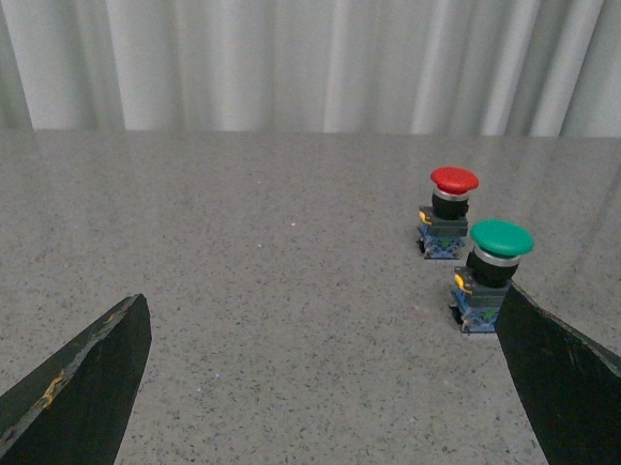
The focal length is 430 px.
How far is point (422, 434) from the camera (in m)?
0.234
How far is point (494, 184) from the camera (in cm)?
52.4
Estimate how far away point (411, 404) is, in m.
0.251
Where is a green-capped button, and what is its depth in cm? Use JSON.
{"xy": [500, 237], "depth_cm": 27.6}
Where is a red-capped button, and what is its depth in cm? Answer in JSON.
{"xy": [453, 181], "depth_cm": 34.9}
